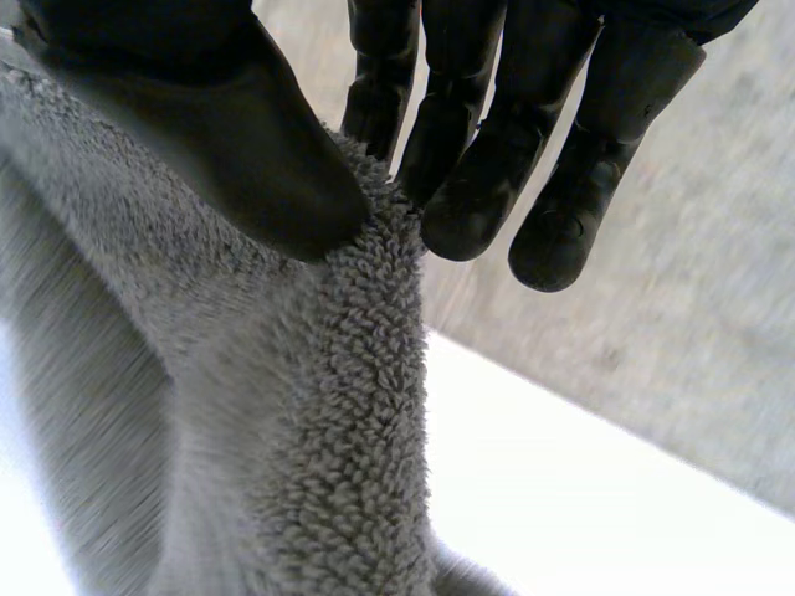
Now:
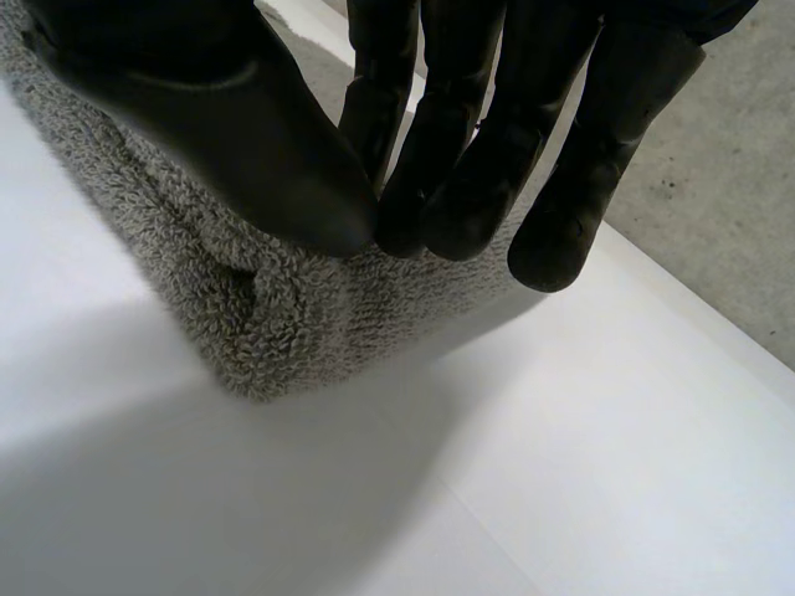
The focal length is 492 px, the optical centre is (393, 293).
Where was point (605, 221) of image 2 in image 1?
[562, 398]
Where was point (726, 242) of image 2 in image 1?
[681, 401]
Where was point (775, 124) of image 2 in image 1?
[684, 290]
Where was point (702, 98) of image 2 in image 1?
[614, 275]
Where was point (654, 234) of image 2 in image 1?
[612, 403]
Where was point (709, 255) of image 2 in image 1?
[671, 415]
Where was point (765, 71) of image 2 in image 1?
[659, 247]
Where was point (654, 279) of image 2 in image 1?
[632, 460]
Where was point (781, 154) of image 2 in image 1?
[700, 314]
